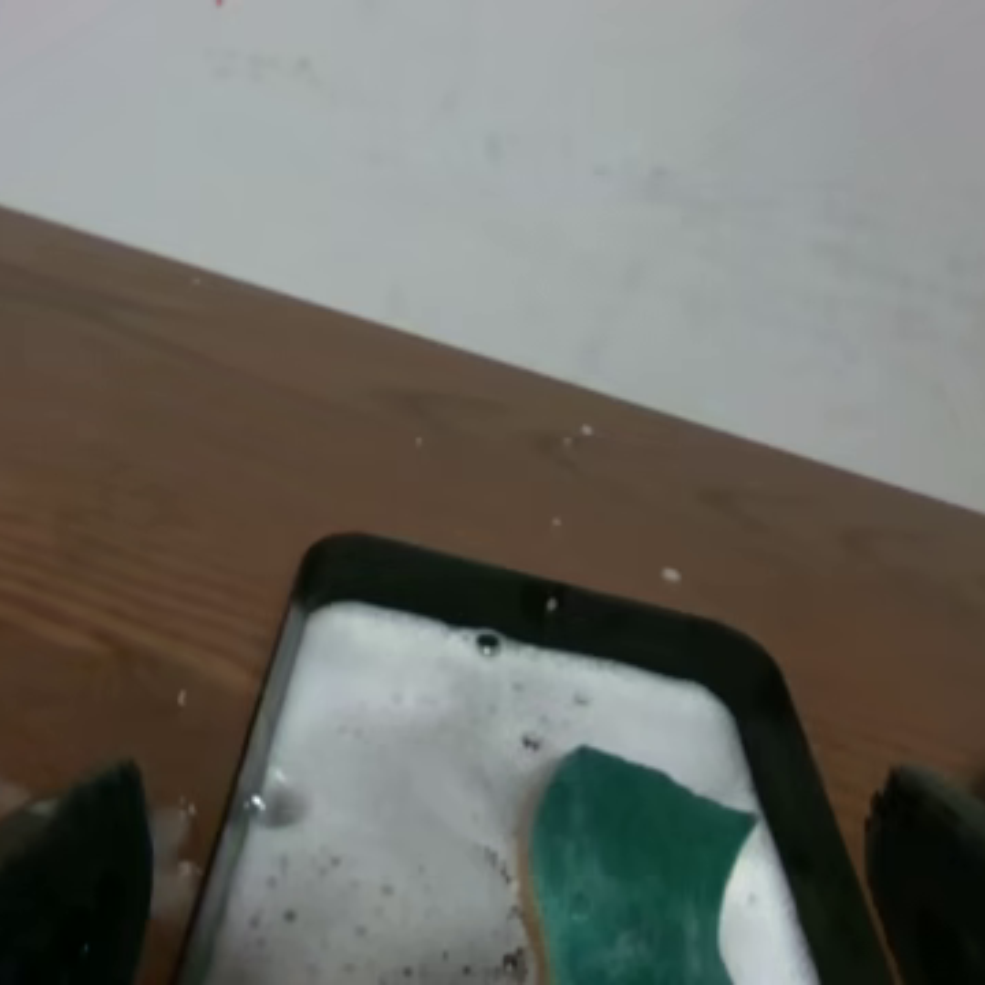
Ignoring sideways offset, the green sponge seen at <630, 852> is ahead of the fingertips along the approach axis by 11.6cm.
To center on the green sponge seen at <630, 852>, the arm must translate right.
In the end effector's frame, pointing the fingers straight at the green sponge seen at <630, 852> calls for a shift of 3.5cm to the right and 13.6cm down.
